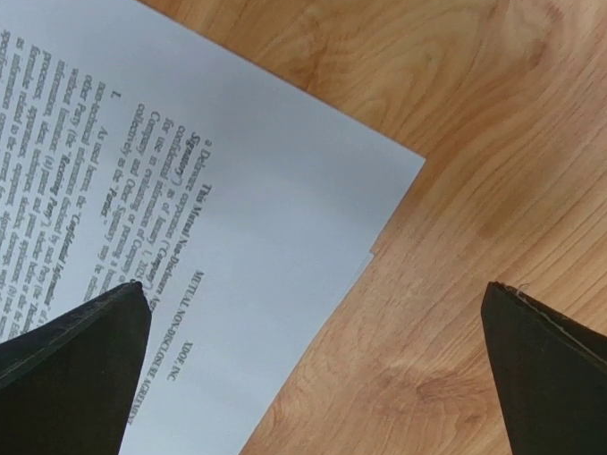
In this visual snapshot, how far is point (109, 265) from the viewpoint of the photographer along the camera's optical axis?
193 mm

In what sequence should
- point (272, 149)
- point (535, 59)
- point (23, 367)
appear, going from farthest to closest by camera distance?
point (272, 149)
point (535, 59)
point (23, 367)

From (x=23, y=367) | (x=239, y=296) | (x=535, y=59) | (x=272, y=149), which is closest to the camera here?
(x=23, y=367)

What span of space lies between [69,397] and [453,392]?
12.8 cm

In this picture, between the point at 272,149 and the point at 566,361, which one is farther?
the point at 272,149

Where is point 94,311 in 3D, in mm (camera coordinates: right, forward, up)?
(-45, 125, -18)

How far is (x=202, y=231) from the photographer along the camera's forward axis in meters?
0.181

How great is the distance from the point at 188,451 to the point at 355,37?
0.165 meters

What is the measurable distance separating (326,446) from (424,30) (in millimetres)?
146

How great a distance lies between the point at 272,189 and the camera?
17.2cm

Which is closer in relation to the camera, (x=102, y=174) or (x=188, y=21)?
(x=188, y=21)

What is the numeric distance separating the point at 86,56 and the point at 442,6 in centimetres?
9.9

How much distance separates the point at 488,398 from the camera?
0.189 metres

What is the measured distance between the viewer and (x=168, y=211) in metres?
0.181

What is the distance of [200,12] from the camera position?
0.508 ft

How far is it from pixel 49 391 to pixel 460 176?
115 mm

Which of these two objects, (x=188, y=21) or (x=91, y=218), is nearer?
(x=188, y=21)

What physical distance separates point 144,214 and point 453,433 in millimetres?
128

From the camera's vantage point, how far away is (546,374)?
10.7cm

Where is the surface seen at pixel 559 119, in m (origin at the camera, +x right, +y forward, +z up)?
(0.067, 0.150, 0.028)

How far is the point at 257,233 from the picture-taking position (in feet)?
0.586

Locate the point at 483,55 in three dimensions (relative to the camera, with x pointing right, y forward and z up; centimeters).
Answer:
(4.6, 14.7, 4.4)

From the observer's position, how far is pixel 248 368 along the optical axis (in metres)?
0.201
